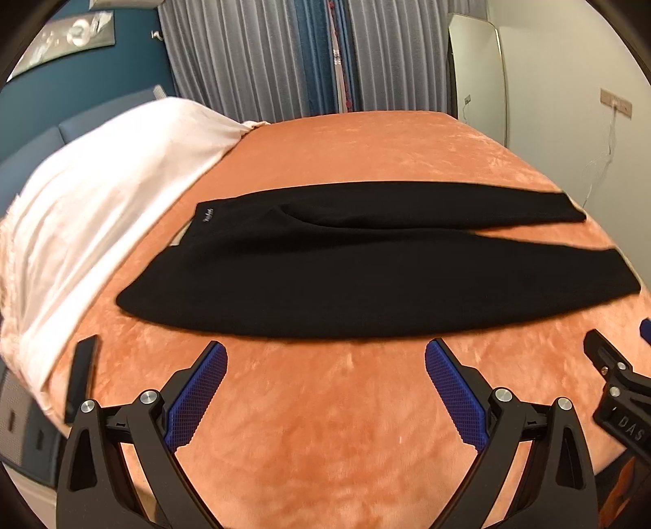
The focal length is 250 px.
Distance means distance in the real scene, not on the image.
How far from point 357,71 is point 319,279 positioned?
204.7cm

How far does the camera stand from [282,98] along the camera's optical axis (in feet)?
5.80

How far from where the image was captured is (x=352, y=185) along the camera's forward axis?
1.690 ft

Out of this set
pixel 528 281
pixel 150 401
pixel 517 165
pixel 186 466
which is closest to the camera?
pixel 150 401

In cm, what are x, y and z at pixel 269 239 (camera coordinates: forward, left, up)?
(38.4, 8.3, 5.5)

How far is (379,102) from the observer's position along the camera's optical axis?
1694mm

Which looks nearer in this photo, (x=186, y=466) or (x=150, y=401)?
(x=150, y=401)

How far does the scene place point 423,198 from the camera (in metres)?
0.44

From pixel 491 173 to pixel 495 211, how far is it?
0.24 meters

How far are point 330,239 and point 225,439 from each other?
0.981 ft

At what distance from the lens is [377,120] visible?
1102 mm

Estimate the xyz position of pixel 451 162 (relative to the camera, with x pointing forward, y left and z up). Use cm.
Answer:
(59.7, -35.7, 31.6)

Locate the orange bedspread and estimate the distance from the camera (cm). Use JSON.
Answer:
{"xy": [334, 427], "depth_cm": 19.9}

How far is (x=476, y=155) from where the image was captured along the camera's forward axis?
63.8cm

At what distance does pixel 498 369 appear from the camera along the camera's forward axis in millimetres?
208

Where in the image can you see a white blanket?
(102, 204)

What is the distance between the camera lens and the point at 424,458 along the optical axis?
0.16 m

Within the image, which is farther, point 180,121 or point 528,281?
point 180,121

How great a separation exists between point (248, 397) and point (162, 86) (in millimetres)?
2720
